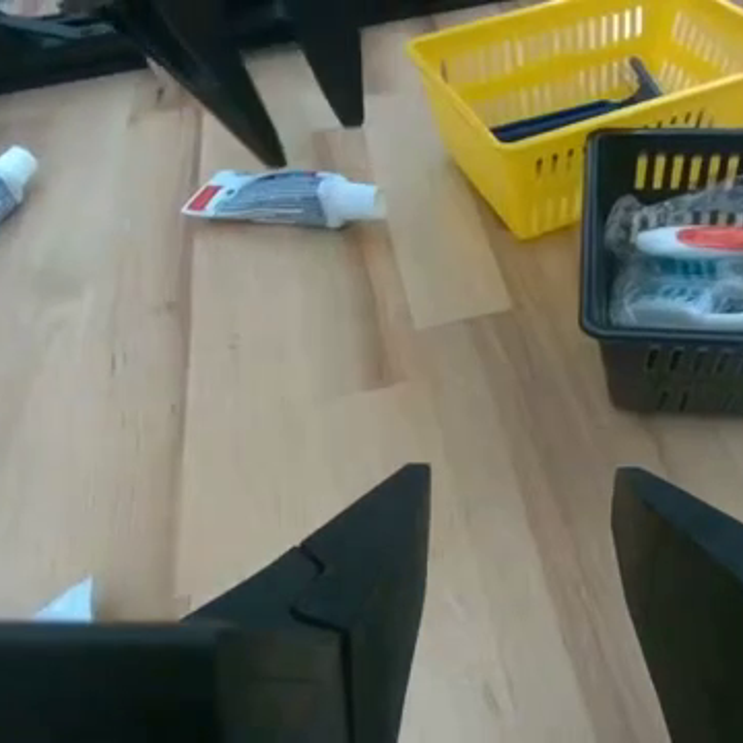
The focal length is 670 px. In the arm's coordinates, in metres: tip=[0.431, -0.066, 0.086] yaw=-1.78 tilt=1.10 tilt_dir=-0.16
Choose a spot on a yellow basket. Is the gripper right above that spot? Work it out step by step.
Yellow basket: pixel (529, 62)
Where the gripper would land: (541, 684)
Error right in the image ≈ 0.013 m
Error up in the image ≈ 0.300 m
Image right, in the arm's axes = (cos(yaw), sin(yaw)) = (cos(-1.78), sin(-1.78)) = (-0.208, -0.978)
Image up, in the arm's axes = (-sin(yaw), cos(yaw)) = (0.978, -0.208)
Move = error right × image right + error up × image up = 0.013 × (-0.208, -0.978) + 0.300 × (0.978, -0.208) = (0.291, -0.075) m
Goal = tip + move = (0.431, -0.066) + (0.291, -0.075) = (0.722, -0.141) m
Length of the move = √(0.291² + (-0.075)²) = 0.301 m
Lined up (within 0.02 m)? 0.301 ≥ 0.02, so no
